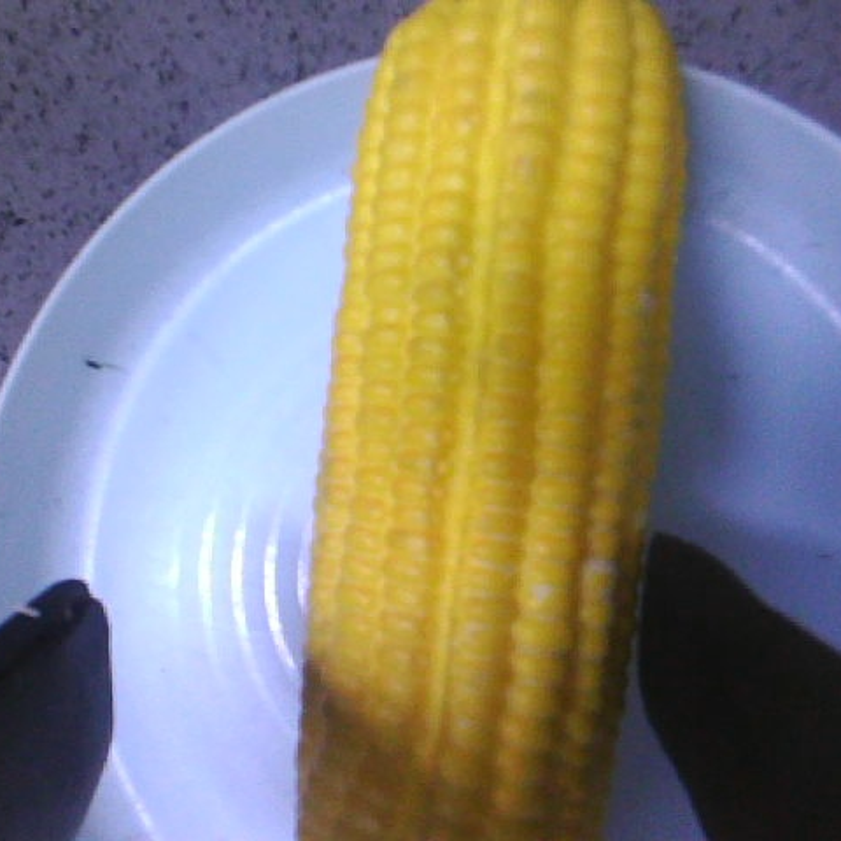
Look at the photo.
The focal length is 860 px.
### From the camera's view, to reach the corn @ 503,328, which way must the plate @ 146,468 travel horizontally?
Right

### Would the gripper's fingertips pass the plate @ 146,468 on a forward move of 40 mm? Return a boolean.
False

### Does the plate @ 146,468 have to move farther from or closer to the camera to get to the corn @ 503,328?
Closer

